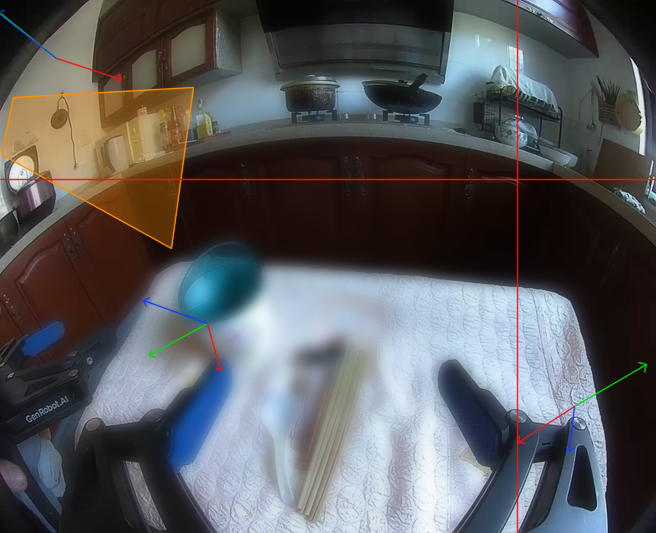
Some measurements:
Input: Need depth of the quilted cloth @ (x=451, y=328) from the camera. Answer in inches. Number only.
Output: 14
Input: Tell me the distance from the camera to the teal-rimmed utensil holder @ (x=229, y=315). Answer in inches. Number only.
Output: 11
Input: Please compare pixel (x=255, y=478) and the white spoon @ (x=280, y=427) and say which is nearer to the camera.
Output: pixel (x=255, y=478)
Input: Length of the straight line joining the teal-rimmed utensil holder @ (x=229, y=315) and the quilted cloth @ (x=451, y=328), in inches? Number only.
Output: 12
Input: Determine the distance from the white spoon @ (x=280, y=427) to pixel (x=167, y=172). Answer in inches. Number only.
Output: 45
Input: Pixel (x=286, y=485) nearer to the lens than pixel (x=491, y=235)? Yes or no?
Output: Yes
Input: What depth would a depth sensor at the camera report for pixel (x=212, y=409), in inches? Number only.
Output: 3
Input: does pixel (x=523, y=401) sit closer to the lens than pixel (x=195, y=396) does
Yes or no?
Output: No
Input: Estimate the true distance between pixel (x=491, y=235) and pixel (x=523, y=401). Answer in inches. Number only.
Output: 32
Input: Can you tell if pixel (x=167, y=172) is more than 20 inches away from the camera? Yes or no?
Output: Yes
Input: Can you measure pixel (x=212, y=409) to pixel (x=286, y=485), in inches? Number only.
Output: 8
